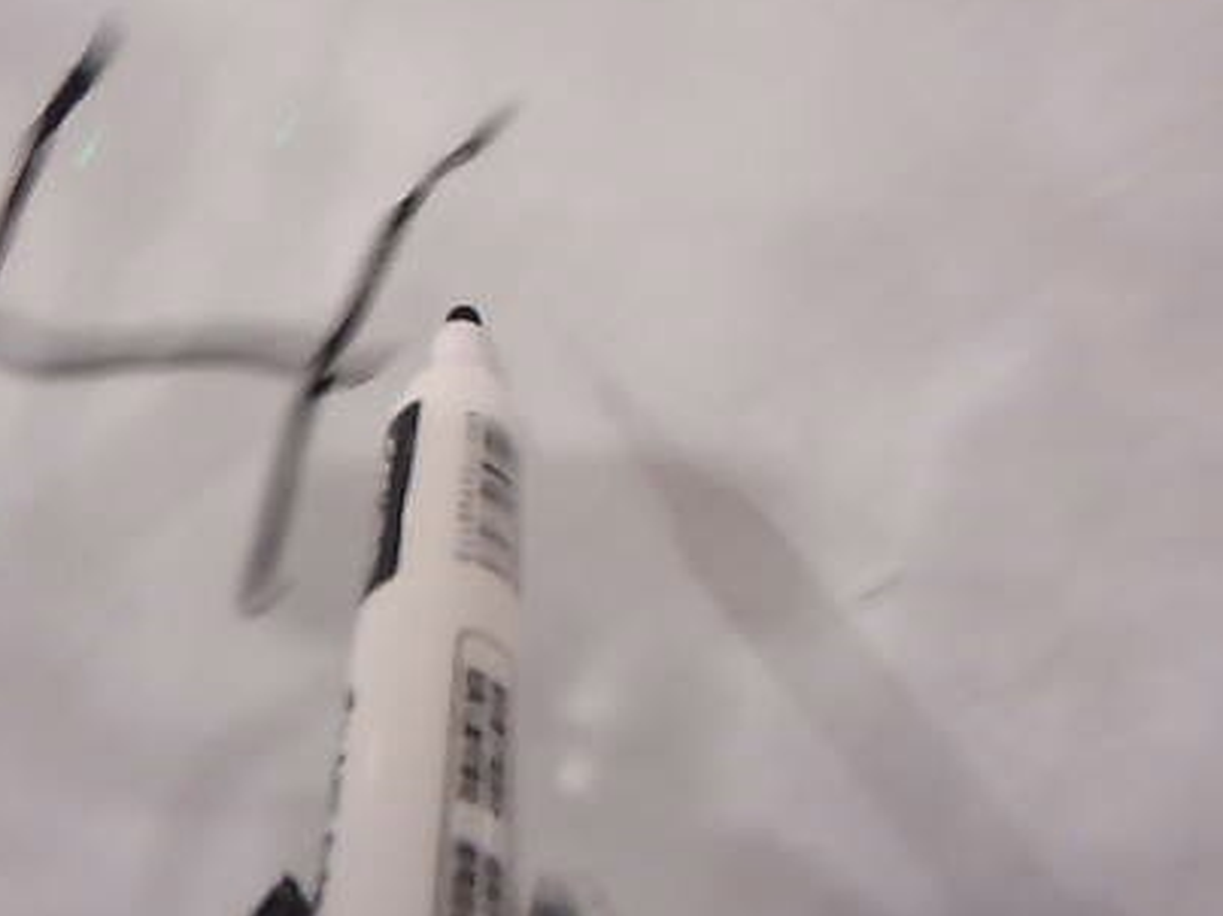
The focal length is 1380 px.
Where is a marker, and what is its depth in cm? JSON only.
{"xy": [414, 890], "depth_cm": 9.3}
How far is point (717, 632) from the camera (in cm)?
20.5
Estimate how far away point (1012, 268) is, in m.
0.179
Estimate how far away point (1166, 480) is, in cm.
18.4
